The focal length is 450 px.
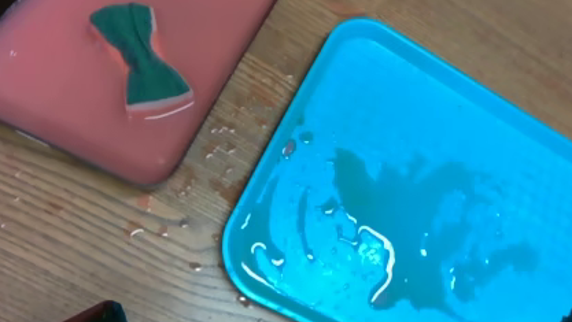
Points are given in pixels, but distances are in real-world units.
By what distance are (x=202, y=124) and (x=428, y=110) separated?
0.229 meters

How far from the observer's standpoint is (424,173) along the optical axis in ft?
1.410

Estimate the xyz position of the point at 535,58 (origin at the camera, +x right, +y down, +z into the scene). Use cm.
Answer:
(31.1, -12.9, 52.0)

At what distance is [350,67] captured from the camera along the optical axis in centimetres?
44.8

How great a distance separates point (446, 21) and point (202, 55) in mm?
286

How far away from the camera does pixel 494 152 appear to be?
45.7 cm

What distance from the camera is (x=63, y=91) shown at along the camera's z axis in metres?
0.373

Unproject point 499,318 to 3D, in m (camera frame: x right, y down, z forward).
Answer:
(0.204, 0.151, 0.400)

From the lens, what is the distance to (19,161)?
0.358m

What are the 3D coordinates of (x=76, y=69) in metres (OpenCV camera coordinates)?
(-0.166, -0.073, 0.381)

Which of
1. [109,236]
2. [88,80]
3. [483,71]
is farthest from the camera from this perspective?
[483,71]

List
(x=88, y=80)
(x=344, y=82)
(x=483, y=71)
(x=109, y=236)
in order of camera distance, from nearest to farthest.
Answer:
(x=109, y=236) → (x=88, y=80) → (x=344, y=82) → (x=483, y=71)

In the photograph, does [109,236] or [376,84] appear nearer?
[109,236]

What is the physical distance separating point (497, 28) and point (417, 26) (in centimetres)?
11.4

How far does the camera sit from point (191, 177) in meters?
0.382

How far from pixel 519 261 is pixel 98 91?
418 mm

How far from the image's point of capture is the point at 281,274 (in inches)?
14.60

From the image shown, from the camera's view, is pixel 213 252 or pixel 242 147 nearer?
pixel 213 252

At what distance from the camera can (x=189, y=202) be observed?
0.376m

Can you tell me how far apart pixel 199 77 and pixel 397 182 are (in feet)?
0.672

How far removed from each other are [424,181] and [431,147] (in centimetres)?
3.9

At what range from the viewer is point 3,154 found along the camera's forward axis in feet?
1.173

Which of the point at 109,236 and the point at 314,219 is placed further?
the point at 314,219
